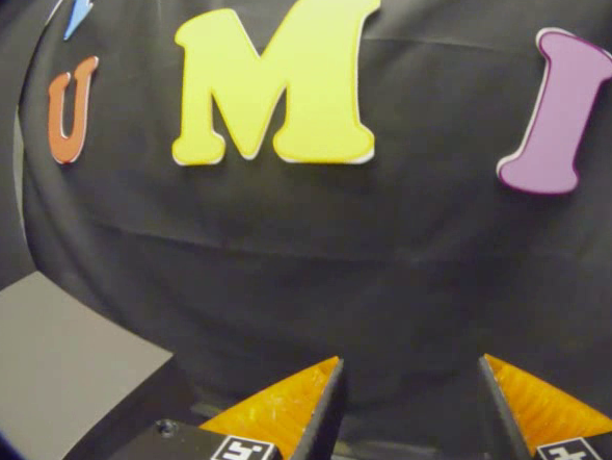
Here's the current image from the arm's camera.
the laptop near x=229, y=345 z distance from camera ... Laptop not found.
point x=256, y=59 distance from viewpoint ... 43.1 cm.
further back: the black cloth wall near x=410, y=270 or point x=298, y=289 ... Point x=298, y=289.
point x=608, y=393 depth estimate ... 36.2 cm.
